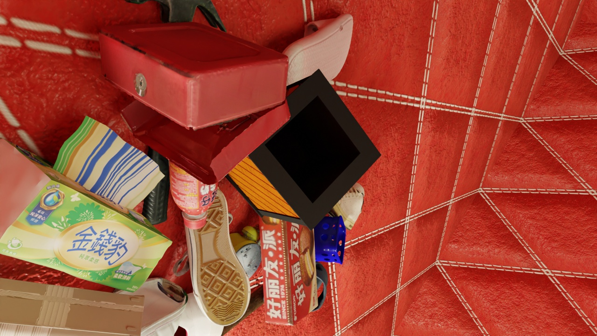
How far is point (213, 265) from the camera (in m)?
0.637
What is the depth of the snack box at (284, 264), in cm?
80.5
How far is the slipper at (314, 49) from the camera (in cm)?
69.8
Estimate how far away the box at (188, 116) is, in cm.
43.1
